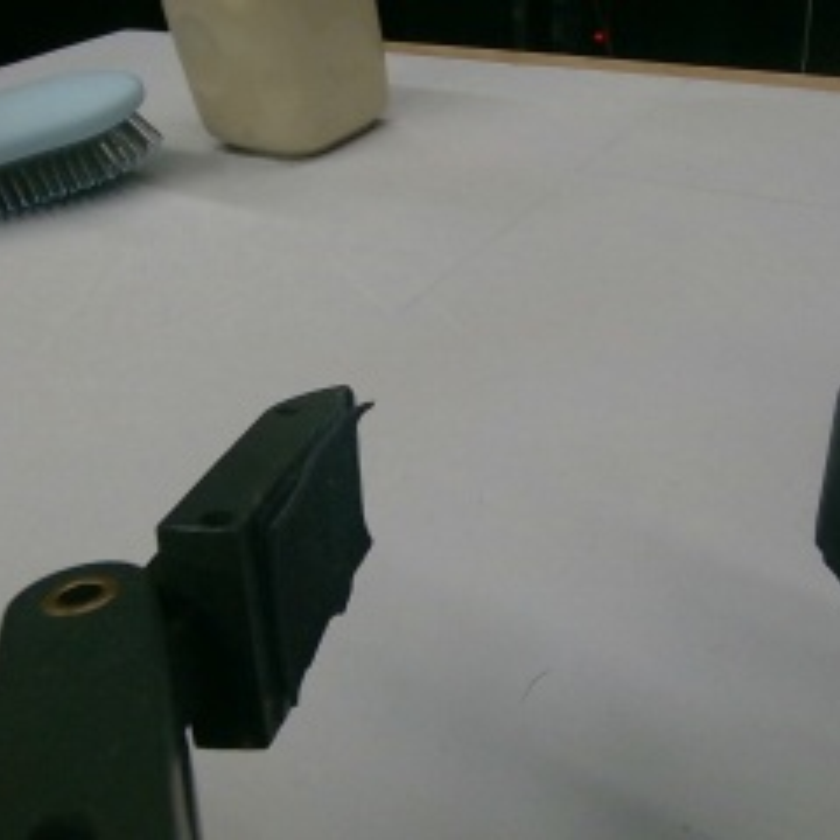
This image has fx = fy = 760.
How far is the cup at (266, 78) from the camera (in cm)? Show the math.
Physical size ≈ 9.6 cm
Edges: (187, 78), (386, 78)
Size in the image = 386 - 187 = 199 px
Depth = focal length · physical size / size in the image = 760 · 9.6 / 199 = 36.7 cm
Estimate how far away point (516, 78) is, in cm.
46.6
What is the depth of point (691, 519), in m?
0.177
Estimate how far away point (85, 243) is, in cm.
31.6
